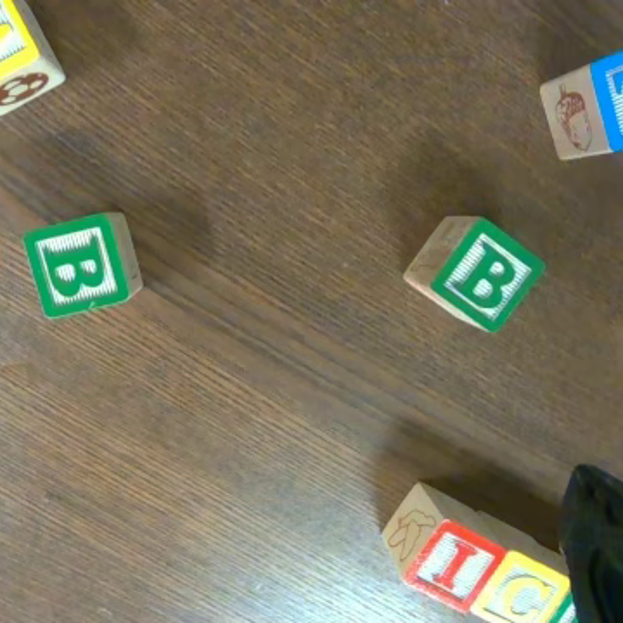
how much further does the gripper need to advance to be level with the block located at column 616, row 102
1. 13 centimetres 2. 7 centimetres
1

Does the block located at column 616, row 102 lie left or right of the jaws?
1. left 2. right
2

